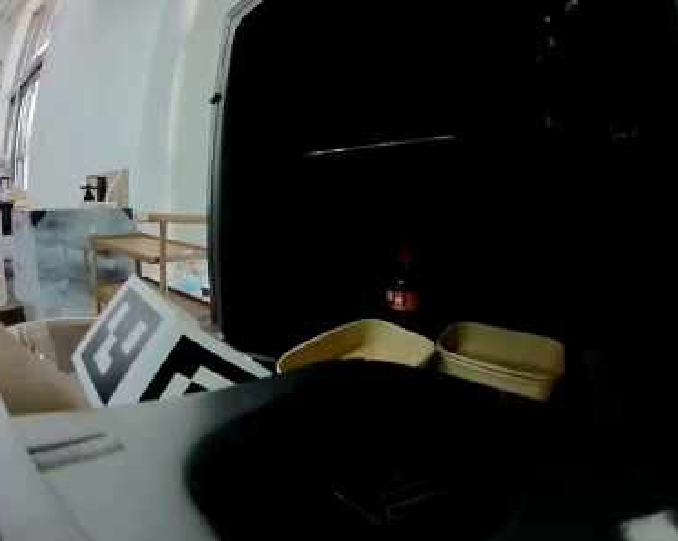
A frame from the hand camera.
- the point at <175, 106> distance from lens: 129.9 cm.
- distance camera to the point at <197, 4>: 112.0 cm.
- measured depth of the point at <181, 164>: 136.4 cm.
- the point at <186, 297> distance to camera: 111.1 cm.
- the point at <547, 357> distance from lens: 31.7 cm.
